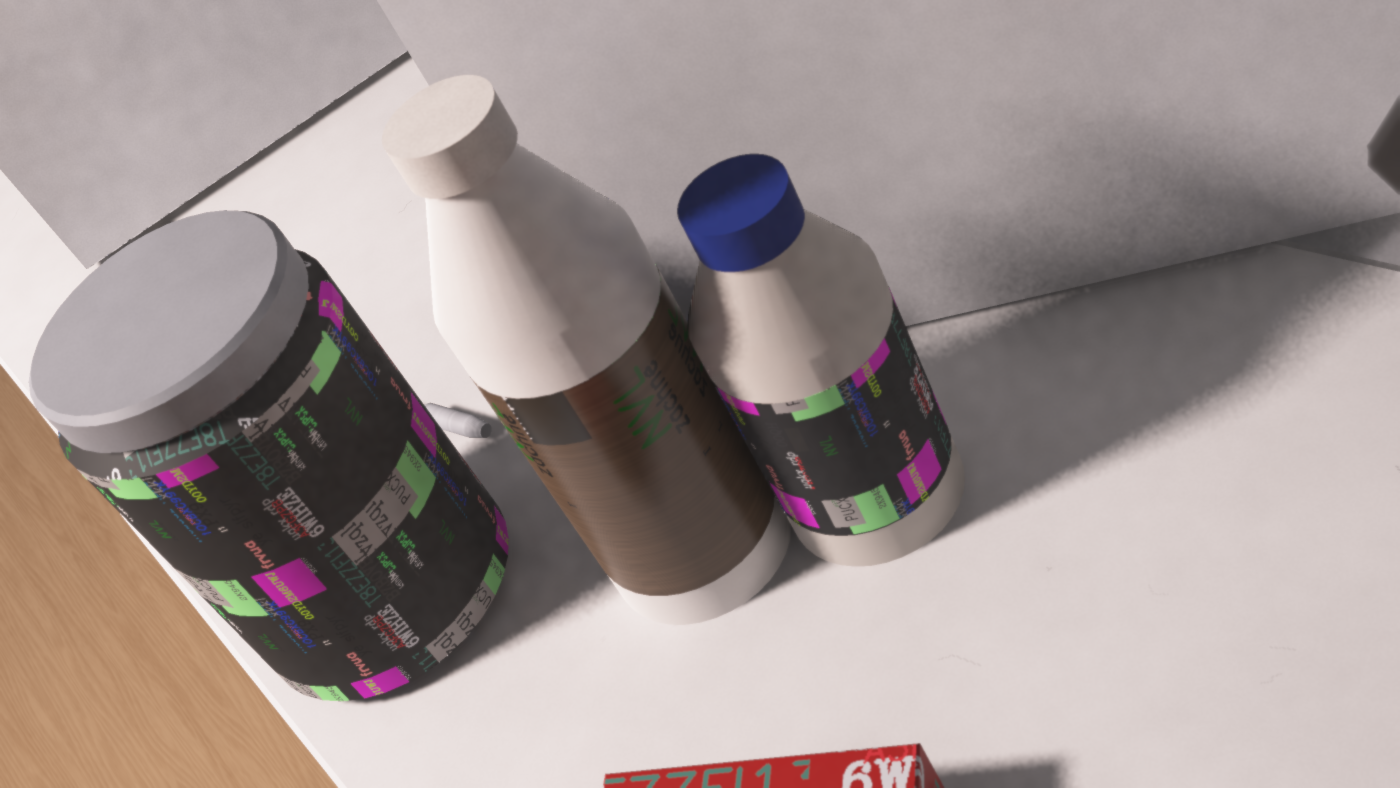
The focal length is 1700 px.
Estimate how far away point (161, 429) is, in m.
0.445
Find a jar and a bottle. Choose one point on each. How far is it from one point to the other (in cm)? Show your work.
Jar: pixel (272, 454), depth ≈ 45.8 cm
Bottle: pixel (816, 367), depth ≈ 43.7 cm
Gap across the image ≈ 14.7 cm
Depth gap = 45.8 − 43.7 = 2.1 cm
Total distance = √(gap across the image² + depth gap²) = √(14.7² + 2.1²) = 14.8 cm
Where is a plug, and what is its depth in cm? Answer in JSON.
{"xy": [459, 422], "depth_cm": 59.5}
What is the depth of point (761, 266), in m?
0.429
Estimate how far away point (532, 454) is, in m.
0.461
